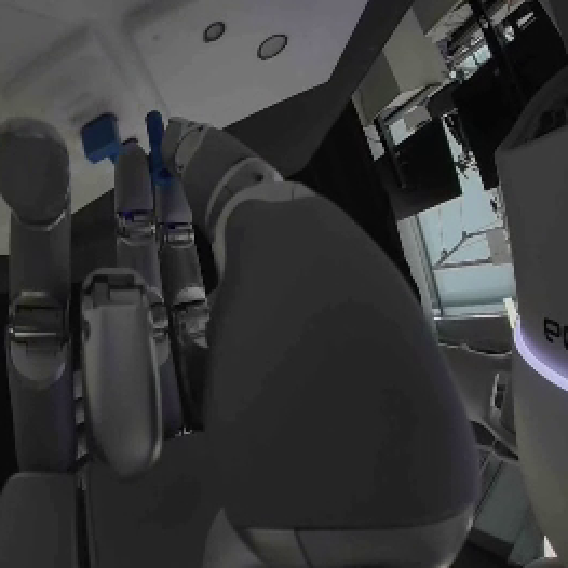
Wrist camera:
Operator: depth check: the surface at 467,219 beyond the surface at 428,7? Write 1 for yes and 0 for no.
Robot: 1
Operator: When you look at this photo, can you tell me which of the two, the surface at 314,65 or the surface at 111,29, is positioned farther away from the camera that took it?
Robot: The surface at 314,65.
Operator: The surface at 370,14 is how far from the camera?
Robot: 7.5 inches.
